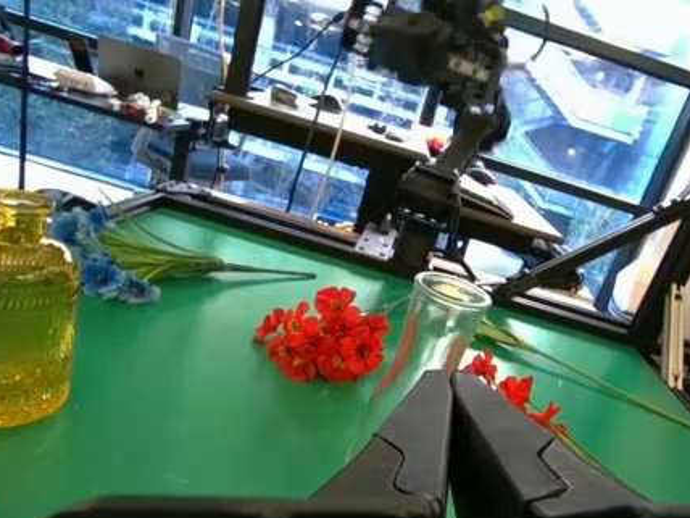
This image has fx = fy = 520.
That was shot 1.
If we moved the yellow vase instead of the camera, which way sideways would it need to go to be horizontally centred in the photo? Right.
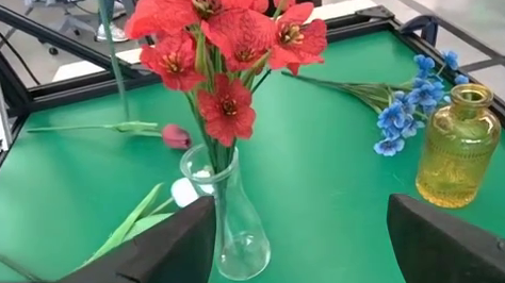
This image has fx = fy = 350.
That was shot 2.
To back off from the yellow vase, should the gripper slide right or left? Left.
